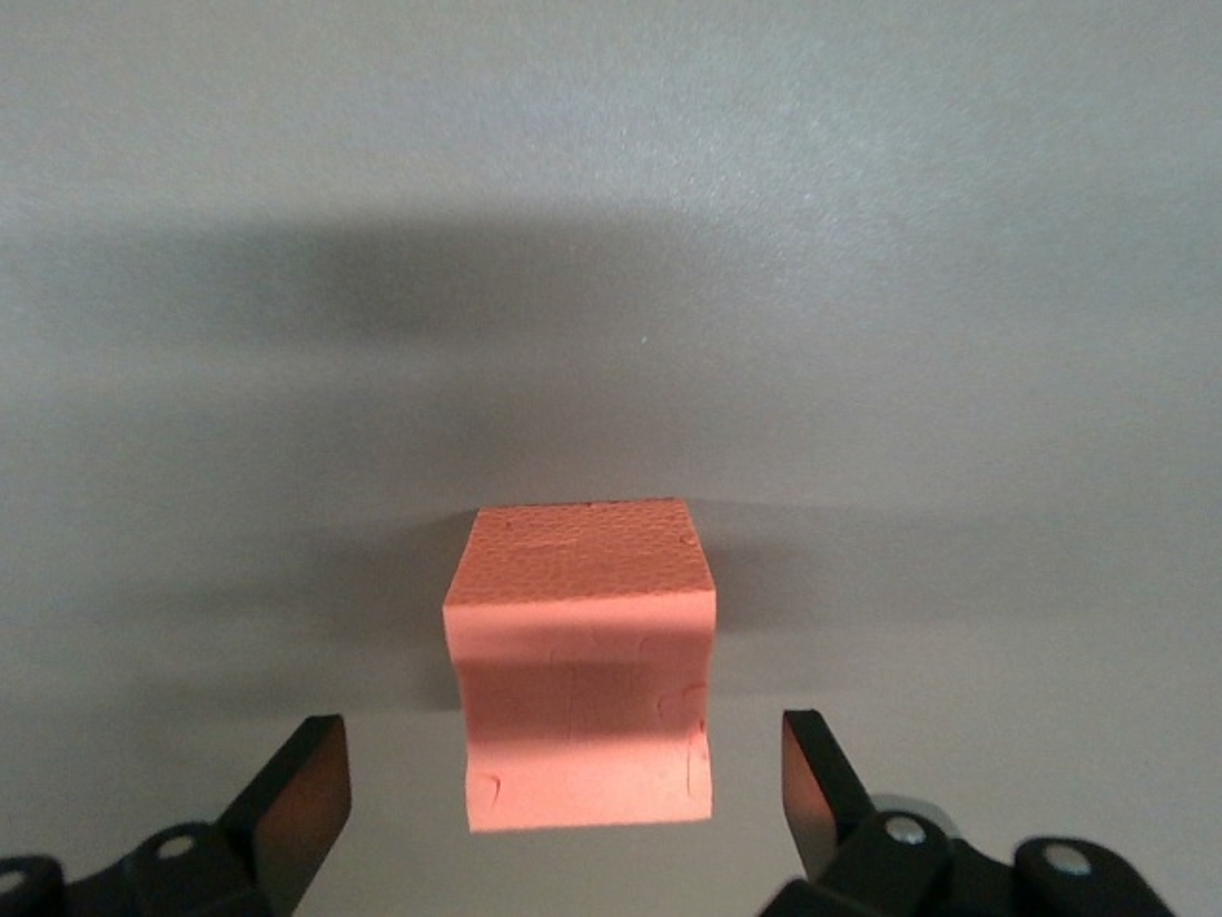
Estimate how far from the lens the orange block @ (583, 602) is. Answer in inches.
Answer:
6
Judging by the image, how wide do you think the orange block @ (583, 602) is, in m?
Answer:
0.06
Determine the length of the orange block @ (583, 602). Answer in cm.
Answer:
8
